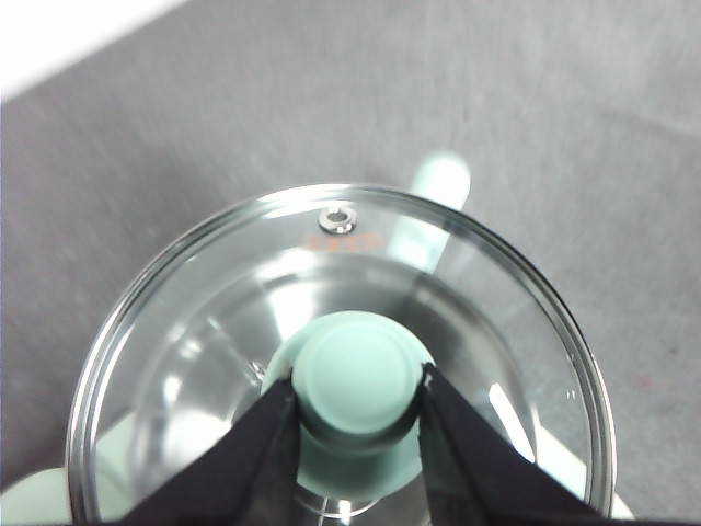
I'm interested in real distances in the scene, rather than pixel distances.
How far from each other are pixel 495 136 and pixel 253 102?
21.8 centimetres

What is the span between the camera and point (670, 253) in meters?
0.40

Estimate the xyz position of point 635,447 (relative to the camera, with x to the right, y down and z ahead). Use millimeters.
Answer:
(185, 123, 334)

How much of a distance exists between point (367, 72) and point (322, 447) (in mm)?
422

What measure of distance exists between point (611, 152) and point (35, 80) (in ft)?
1.68

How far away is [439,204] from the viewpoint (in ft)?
0.60

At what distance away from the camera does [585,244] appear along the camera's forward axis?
1.316 feet

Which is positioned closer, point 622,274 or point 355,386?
point 355,386

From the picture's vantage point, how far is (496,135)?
446 mm

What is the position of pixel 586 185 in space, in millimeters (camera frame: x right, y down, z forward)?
(194, -66, 427)

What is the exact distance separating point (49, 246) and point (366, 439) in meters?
0.36

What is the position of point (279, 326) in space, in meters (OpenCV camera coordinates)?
(-0.029, 0.023, 0.184)

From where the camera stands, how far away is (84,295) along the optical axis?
357mm

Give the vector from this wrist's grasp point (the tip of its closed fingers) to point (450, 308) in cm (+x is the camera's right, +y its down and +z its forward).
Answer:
(3.3, -1.3, 5.9)

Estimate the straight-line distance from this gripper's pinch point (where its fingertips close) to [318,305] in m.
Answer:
0.07

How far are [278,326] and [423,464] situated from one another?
0.324 feet

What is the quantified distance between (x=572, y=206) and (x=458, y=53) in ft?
0.63

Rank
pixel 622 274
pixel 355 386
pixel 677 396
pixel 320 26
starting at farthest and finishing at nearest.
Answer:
1. pixel 320 26
2. pixel 622 274
3. pixel 677 396
4. pixel 355 386

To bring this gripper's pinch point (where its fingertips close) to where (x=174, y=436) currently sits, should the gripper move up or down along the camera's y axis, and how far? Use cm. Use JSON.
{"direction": "down", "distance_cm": 2.6}

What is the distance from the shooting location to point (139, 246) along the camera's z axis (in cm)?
37.6

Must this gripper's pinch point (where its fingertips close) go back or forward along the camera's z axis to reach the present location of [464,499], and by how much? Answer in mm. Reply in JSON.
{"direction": "back", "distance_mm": 50}

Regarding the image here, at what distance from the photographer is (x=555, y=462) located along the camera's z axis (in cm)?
16.0

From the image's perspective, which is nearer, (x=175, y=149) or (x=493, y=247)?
(x=493, y=247)

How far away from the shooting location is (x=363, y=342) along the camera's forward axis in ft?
0.38

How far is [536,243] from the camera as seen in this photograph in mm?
399

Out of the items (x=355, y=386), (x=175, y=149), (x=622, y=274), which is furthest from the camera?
(x=175, y=149)
